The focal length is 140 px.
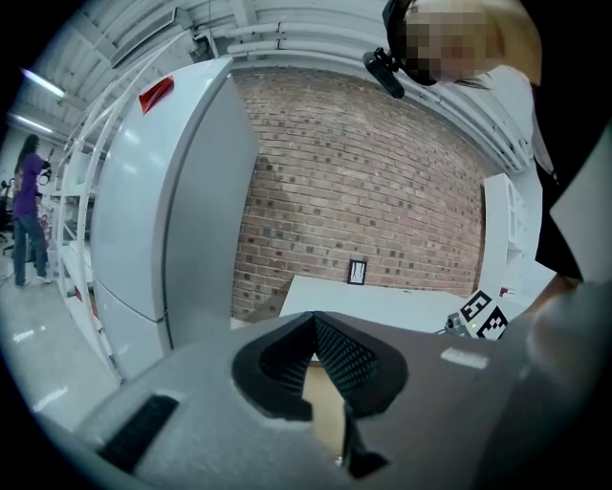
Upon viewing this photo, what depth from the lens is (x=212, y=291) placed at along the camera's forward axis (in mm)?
558

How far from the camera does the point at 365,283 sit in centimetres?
87.5

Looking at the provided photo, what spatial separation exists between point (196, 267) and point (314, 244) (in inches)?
23.98

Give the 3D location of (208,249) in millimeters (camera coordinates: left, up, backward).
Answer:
(390, -25, -503)

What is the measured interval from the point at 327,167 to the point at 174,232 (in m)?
0.85

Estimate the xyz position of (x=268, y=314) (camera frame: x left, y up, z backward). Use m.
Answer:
(0.258, -0.460, -0.856)

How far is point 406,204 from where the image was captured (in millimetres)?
873

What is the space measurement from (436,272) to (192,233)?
148.8 cm

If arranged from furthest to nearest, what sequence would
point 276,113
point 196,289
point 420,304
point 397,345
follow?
point 276,113 > point 420,304 > point 196,289 > point 397,345

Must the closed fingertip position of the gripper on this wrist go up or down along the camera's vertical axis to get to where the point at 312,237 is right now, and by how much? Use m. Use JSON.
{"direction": "up", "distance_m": 0.085}

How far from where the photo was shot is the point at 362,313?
1.603ft

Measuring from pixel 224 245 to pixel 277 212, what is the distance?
0.36m

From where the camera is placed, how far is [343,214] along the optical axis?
86.0 centimetres

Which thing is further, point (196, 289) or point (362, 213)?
point (362, 213)

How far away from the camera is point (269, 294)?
2.801 feet

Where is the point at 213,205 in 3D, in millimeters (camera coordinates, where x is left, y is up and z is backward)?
(361, 144, -485)

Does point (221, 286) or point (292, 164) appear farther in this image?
point (292, 164)

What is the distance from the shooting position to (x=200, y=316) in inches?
18.38

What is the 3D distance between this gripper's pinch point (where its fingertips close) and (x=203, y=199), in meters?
0.52

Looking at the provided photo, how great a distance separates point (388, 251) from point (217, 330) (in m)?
1.11

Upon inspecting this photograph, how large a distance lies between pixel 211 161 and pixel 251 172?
14.22 inches

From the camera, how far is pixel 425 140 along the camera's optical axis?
86.5 cm

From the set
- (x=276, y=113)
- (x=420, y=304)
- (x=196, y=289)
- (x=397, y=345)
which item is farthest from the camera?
(x=276, y=113)

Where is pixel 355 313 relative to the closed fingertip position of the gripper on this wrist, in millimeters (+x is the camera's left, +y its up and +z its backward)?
(-163, -203, -372)

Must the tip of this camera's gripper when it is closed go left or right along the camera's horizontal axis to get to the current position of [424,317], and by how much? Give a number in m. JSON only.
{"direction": "right", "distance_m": 0.480}

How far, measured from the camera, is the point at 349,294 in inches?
26.95

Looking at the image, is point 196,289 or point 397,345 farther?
point 196,289
